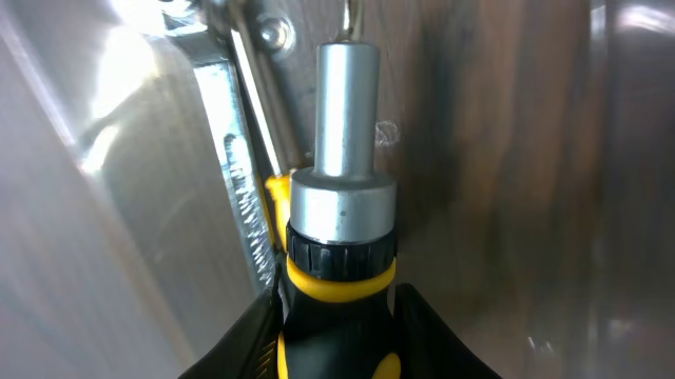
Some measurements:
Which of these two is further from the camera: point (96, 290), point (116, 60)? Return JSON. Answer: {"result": "point (96, 290)"}
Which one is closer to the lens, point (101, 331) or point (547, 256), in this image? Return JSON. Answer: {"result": "point (547, 256)"}
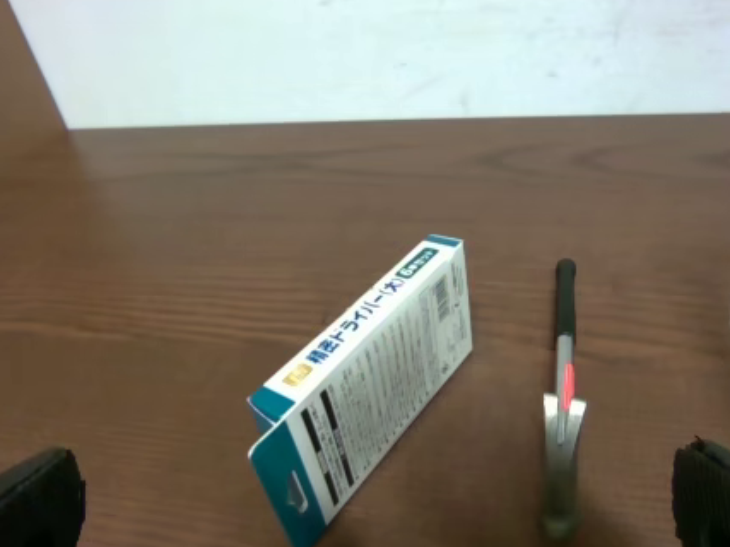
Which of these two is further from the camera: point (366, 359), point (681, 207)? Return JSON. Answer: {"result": "point (681, 207)"}
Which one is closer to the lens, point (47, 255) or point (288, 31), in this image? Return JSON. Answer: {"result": "point (47, 255)"}
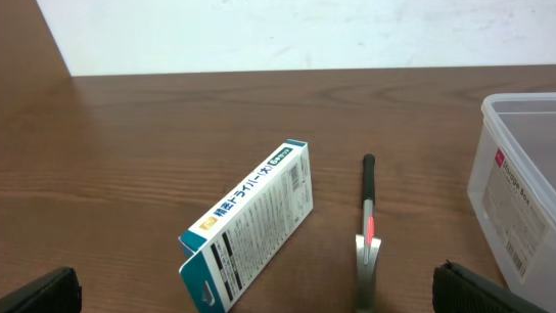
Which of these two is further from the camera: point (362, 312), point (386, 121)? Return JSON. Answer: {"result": "point (386, 121)"}
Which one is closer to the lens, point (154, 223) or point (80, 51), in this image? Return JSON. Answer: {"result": "point (154, 223)"}
